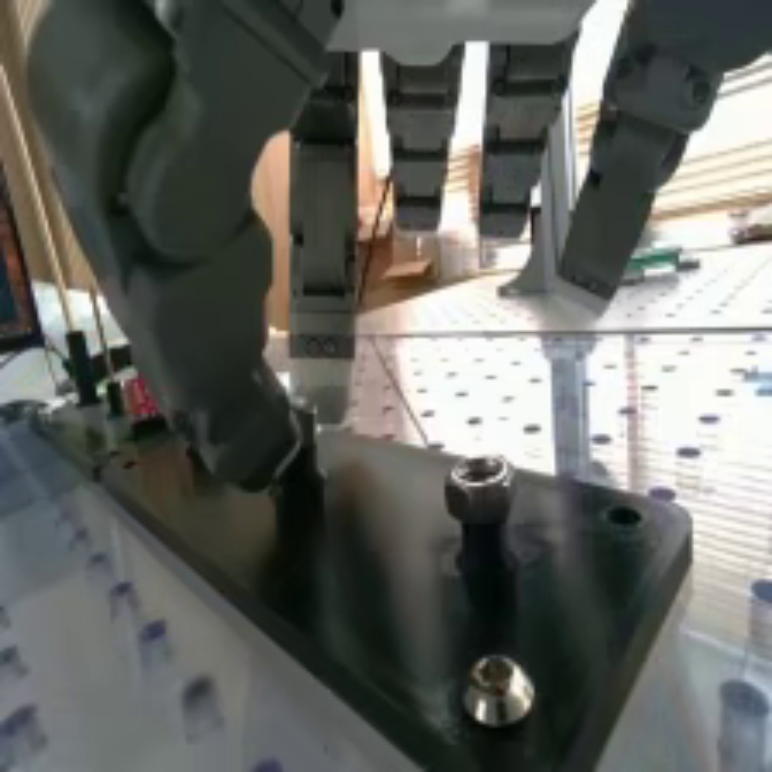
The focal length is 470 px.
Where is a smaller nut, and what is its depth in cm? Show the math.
Position in the image: (477, 491)
Edge pixels: (446, 489), (511, 489)
Span in pixels = 511 − 446 = 65 px
Actual span ≈ 1.2 cm
Depth = focal length × actual span / span in pixels = 470 × 1.2 / 65 = 8.7 cm
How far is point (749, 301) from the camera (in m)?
0.287
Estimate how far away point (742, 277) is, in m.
0.365
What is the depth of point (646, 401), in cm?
17.2
